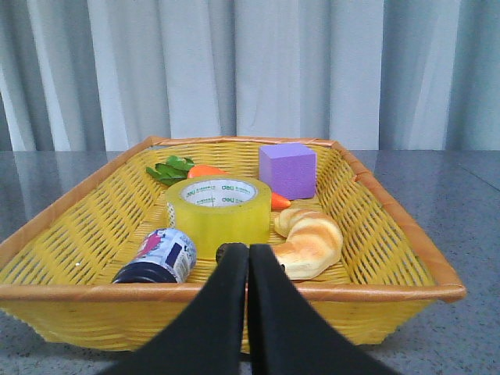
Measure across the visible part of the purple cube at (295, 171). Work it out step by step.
Real span ≈ 7.4 cm
Edges: (259, 171), (316, 171)
Apparent span = 316 − 259 = 57 px
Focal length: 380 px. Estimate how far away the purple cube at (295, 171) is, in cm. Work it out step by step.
Distance = focal length × real span / apparent span = 380 × 7.4 / 57 = 49.3 cm
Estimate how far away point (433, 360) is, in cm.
25.3
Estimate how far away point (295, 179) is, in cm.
48.5
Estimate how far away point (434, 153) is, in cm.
72.0
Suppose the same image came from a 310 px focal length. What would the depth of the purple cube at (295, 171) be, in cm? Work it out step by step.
Distance = focal length × real span / apparent span = 310 × 7.4 / 57 = 40.2 cm
